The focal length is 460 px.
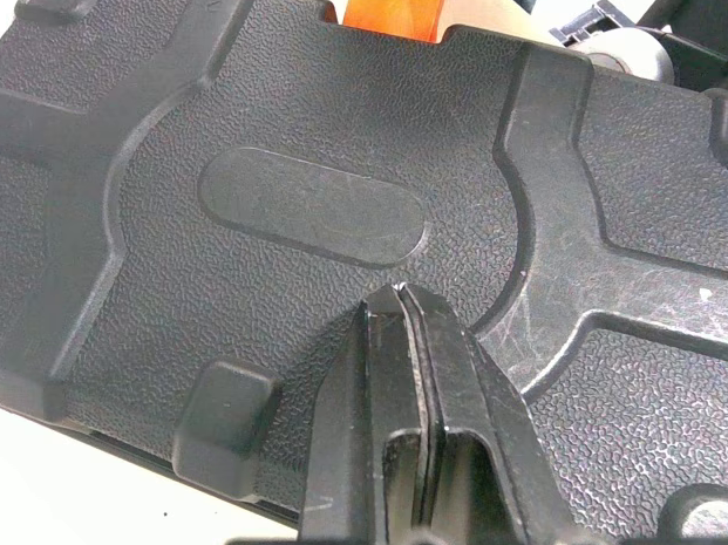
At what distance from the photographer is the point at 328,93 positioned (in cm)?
12.1

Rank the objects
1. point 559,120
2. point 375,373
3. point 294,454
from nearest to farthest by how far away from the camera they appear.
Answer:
point 375,373 → point 294,454 → point 559,120

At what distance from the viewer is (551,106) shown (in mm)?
114

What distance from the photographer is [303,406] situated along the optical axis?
94mm

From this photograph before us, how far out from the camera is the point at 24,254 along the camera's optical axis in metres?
0.109

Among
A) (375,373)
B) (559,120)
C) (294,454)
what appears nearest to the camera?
(375,373)

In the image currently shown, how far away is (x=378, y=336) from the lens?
2.90 inches

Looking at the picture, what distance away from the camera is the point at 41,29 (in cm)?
13.4

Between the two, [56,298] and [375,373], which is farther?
[56,298]

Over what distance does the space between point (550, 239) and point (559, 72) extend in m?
0.047

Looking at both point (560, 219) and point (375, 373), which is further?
point (560, 219)

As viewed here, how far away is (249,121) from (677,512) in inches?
4.93

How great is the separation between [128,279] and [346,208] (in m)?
0.053

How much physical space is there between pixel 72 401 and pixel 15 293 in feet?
0.098

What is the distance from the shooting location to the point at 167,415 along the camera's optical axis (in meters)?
0.096

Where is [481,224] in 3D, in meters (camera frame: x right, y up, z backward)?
(0.027, 0.011, -0.106)

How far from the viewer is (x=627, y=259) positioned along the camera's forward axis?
101mm

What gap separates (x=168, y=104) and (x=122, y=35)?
31 mm

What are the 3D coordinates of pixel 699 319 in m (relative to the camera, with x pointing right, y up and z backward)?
(0.070, -0.010, -0.095)

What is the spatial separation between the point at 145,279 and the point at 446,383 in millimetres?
75

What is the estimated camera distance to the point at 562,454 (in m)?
0.089

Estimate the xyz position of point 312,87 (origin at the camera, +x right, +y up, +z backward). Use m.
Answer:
(-0.014, 0.049, -0.121)
